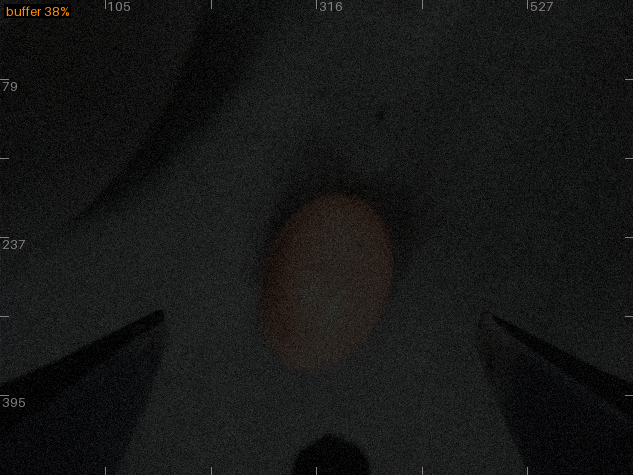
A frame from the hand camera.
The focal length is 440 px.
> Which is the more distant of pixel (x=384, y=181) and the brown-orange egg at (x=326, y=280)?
pixel (x=384, y=181)
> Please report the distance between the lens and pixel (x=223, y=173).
about 176 mm
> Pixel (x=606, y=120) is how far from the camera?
about 163 mm
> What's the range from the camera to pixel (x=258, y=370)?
about 178 mm
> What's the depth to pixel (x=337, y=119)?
about 171 mm
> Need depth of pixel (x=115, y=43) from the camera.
about 113 mm
